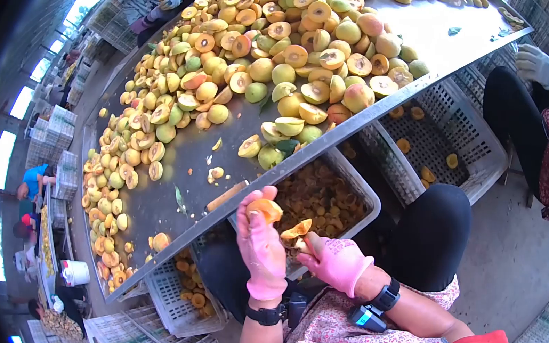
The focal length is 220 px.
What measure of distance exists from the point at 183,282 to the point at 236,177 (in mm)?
704

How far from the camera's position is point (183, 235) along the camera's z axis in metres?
0.451

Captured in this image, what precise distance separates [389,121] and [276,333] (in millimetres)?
818

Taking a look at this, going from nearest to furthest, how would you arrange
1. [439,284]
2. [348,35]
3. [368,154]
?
[439,284]
[348,35]
[368,154]

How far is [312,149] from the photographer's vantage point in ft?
1.275

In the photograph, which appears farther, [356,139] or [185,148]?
[356,139]

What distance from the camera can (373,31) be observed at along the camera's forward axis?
1.297 feet

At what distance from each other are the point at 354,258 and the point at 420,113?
702mm

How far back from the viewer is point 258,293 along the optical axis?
0.297 meters

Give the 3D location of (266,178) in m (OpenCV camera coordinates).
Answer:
(-0.015, 0.014, 0.406)

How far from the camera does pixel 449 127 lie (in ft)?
1.982

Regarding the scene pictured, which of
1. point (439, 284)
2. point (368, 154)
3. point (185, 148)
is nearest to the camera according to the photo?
point (439, 284)

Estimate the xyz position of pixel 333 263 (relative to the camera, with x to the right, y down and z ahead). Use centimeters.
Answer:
(9.3, 14.9, 31.3)

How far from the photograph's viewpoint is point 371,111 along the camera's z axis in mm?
368

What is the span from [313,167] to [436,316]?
0.628 meters

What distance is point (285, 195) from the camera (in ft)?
2.642

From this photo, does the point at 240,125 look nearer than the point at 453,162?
Yes

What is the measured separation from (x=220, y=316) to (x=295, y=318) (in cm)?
36.6

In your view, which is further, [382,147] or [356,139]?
[356,139]

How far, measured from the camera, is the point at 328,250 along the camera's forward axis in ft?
1.076

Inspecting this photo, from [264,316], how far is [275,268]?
0.090 m

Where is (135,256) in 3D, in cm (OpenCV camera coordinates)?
(-48.3, 26.7, 56.9)

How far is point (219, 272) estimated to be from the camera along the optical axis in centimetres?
41.9
